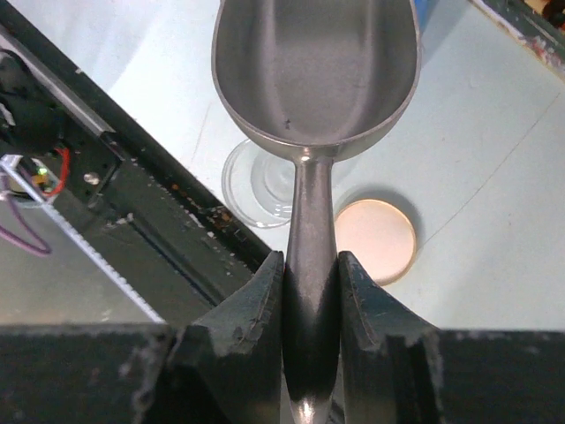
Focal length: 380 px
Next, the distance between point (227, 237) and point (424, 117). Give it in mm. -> 240
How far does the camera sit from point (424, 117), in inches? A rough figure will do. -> 13
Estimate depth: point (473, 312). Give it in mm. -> 343
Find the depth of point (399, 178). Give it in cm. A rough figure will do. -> 35
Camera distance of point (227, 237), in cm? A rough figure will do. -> 43
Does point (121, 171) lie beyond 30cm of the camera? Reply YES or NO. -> YES
